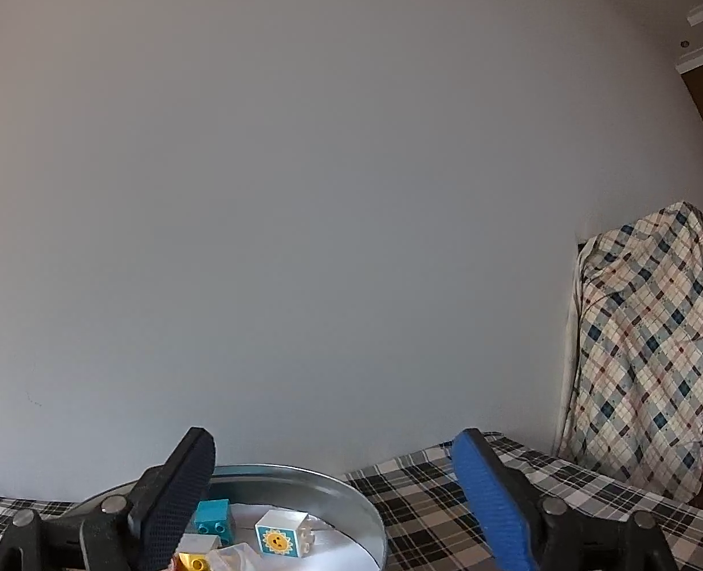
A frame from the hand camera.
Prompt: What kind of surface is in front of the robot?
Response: It is a surface covered with a dark plaid cloth, next to a plain wall.

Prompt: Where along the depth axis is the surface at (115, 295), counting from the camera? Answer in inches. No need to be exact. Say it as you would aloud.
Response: Thirteen inches.

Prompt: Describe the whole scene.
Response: A round metal container holding a few toy bricks, including a teal one and a white one with a sun picture, sits on a dark plaid cloth. Two black gripper fingers, one with a blue inner face, reach in from the bottom of the view. Behind them is a plain grey wall, with a lighter checked cloth draped over something on the right.

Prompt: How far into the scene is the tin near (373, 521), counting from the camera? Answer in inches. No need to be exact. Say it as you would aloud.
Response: Eight inches.

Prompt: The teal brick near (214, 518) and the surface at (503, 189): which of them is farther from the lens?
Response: The surface at (503, 189).

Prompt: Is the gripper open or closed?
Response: Open, with nothing between its fingers.

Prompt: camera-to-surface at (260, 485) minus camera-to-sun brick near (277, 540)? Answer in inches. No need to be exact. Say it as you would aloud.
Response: Three inches.

